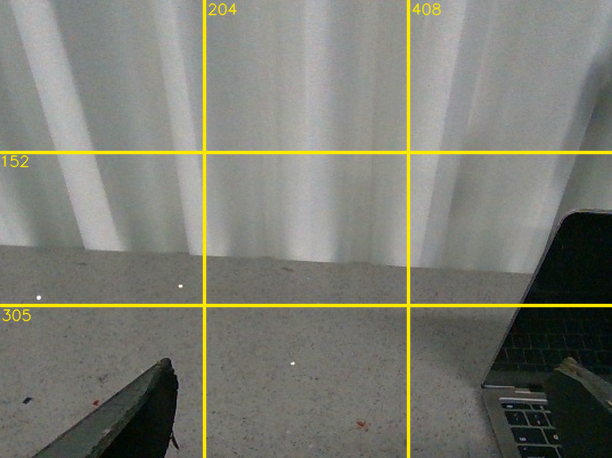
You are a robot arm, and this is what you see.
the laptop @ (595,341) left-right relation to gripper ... Right.
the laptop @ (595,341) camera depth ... 375 millimetres.
